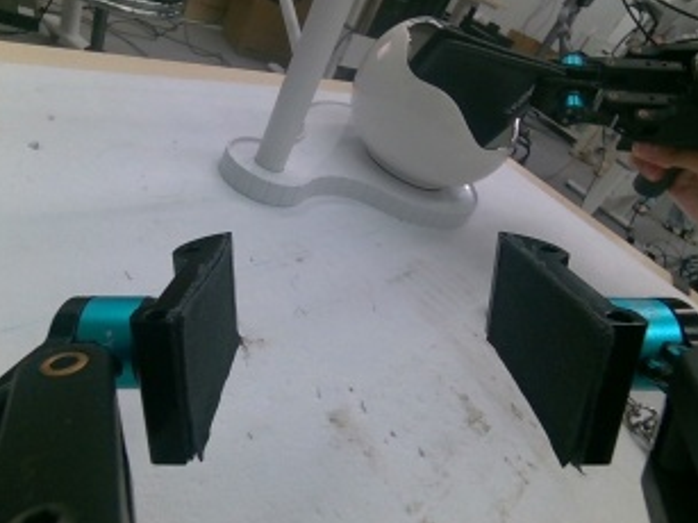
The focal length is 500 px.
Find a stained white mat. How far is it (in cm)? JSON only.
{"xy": [10, 164], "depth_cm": 23.7}
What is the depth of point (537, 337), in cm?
9.0
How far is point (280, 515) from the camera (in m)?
0.16
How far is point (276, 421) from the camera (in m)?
0.19
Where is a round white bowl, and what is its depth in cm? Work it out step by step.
Pixel: (408, 139)
Edges: (376, 42), (466, 185)
Span in the image = sqrt((466 - 376)**2 + (185 - 42)**2) = 169 px
Physical span ~ 12.3 cm
Depth = focal length * physical span / span in the image = 500 * 12.3 / 169 = 36.4 cm
